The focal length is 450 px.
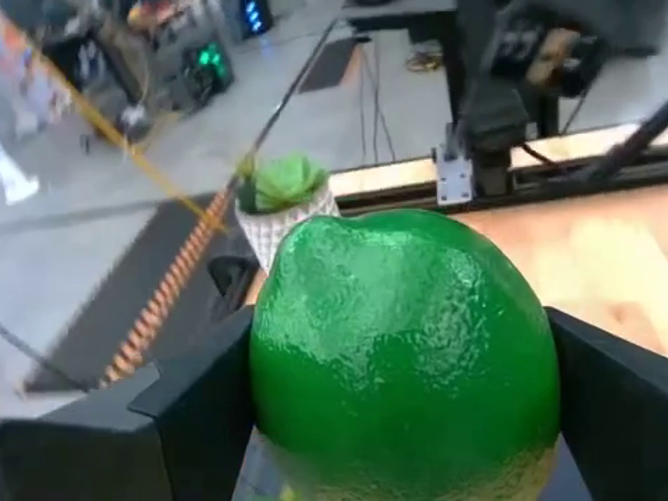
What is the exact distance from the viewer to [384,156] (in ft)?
8.589

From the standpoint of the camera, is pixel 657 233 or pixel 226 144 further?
pixel 226 144

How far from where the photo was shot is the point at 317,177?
580 millimetres

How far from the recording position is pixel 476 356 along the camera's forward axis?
0.069m

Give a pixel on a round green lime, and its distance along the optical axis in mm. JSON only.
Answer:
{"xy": [402, 355], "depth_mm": 69}

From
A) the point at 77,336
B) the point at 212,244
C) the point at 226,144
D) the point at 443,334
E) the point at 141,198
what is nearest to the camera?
the point at 443,334

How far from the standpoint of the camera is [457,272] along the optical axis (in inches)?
2.85

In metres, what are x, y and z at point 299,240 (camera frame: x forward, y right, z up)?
(0.081, -0.006, 0.002)

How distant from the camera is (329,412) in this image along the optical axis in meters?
0.072

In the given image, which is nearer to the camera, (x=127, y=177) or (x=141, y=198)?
(x=141, y=198)

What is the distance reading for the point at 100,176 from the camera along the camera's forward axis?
3.815 metres

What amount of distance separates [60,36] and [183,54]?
105.4 centimetres

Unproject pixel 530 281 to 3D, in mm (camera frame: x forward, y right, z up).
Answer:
(523, 235, -37)

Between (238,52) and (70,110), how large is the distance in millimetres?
1842

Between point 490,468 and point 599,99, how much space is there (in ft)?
9.852

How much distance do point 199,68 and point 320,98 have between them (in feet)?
4.909

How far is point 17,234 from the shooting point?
11.005ft

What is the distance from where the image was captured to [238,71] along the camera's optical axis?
517.5 cm
